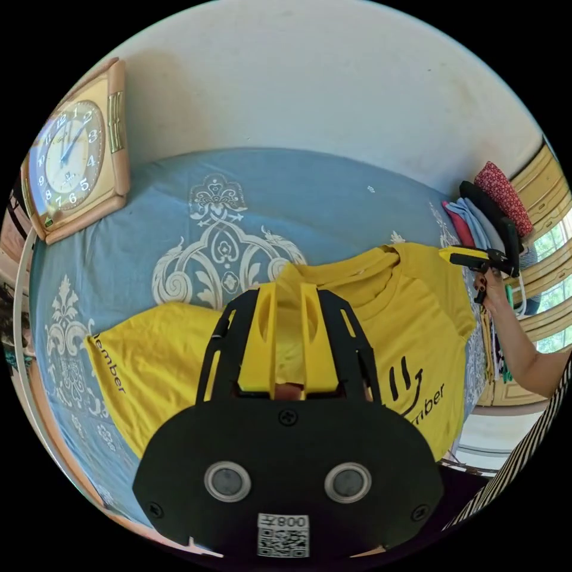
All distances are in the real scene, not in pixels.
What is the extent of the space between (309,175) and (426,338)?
48.2 centimetres

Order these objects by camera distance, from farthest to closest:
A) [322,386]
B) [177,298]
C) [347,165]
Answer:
[347,165] → [177,298] → [322,386]

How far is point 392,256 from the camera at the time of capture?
1.003ft

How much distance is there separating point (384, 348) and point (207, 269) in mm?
338

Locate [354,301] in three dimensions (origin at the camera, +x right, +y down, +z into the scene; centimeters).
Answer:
(11.5, 1.7, 27.9)

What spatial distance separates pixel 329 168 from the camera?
0.376 m

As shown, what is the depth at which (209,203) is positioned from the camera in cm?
27.1

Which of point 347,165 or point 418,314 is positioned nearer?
point 418,314

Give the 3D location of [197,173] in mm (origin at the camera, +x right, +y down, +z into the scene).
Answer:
(-202, -261, 285)

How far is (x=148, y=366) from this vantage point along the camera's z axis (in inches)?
6.98

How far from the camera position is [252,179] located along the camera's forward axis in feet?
1.014

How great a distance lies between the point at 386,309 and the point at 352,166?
1.425 ft

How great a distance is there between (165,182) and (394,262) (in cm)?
52.7

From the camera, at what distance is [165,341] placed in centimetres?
19.6

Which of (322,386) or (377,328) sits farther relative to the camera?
(377,328)

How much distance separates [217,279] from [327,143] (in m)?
0.490

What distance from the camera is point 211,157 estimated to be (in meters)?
0.305

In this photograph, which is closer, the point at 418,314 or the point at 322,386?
the point at 322,386

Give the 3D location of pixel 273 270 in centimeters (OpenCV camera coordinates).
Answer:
(-2.4, -3.3, 26.9)

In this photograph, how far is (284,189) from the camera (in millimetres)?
319

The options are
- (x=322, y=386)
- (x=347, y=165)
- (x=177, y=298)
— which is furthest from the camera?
(x=347, y=165)

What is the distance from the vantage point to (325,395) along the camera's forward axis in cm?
6.1
